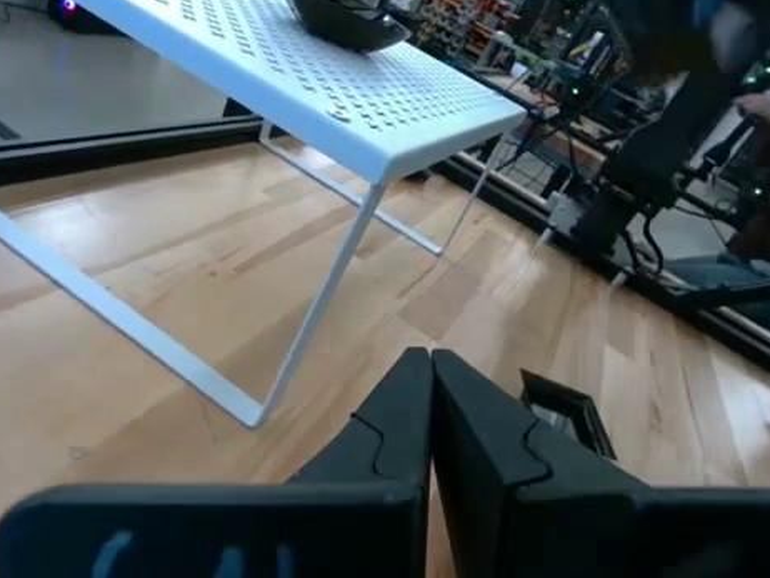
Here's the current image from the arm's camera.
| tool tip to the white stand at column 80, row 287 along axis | 6.8 in |
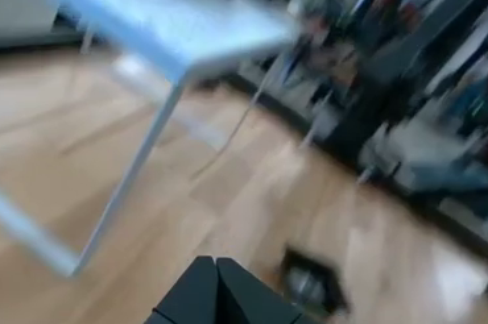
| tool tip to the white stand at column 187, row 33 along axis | 5.4 in |
